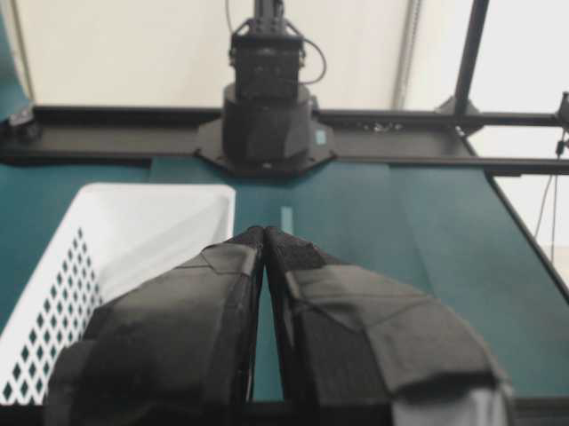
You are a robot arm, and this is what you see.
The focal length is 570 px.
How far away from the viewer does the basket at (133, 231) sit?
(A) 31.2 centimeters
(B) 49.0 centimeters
(B) 49.0 centimeters

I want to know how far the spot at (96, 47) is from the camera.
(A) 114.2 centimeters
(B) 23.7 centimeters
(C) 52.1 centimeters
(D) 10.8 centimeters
(A) 114.2 centimeters

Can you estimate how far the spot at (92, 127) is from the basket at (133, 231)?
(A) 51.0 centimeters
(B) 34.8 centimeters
(B) 34.8 centimeters

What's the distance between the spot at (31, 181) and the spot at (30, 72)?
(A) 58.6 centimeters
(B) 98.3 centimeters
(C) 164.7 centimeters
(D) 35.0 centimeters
(A) 58.6 centimeters

